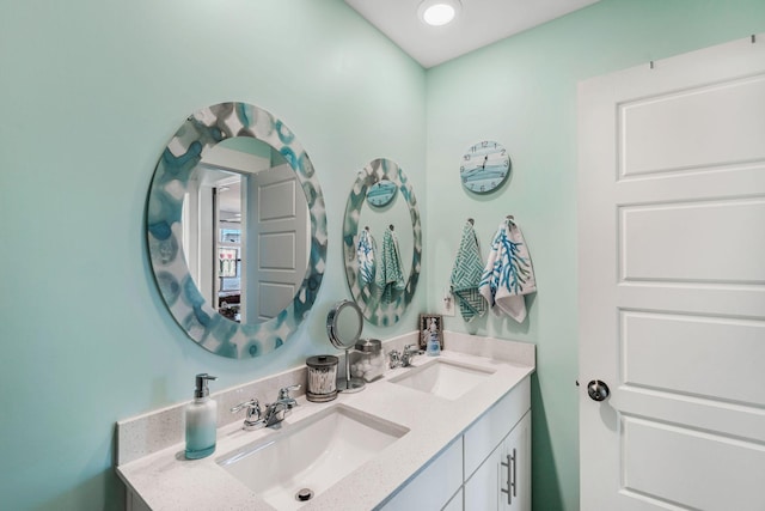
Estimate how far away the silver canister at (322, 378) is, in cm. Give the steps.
Edges: (322, 354), (322, 402)
True size ≈ 17.4 cm
Apparent size = 402 - 354 = 48 px
Focal length ≈ 350 px
Distance = focal length · true size / apparent size = 350 · 17.4 / 48 = 126.9 cm
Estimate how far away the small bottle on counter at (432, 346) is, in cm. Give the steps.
Edges: (433, 333), (433, 356)
True size ≈ 12.3 cm
Apparent size = 356 - 333 = 23 px
Distance = focal length · true size / apparent size = 350 · 12.3 / 23 = 187.2 cm
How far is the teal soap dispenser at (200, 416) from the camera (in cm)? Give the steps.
Edges: (202, 373), (199, 459)
True size ≈ 22.7 cm
Apparent size = √((202 - 199)² + (459 - 373)²) = 86 px
Distance = focal length · true size / apparent size = 350 · 22.7 / 86 = 92.4 cm
